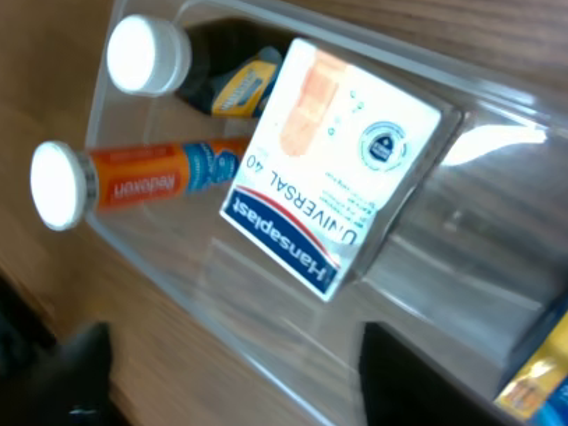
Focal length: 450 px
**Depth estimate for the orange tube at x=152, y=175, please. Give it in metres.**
Estimated at 0.207 metres.

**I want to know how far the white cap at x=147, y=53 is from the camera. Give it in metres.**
Roughly 0.174 metres.

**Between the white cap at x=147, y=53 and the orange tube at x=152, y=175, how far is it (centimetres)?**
Estimated: 5.7 centimetres.

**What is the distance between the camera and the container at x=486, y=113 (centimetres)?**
I'd say 20.9 centimetres.

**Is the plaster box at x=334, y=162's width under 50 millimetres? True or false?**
false

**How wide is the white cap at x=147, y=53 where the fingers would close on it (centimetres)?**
It measures about 3.4 centimetres.

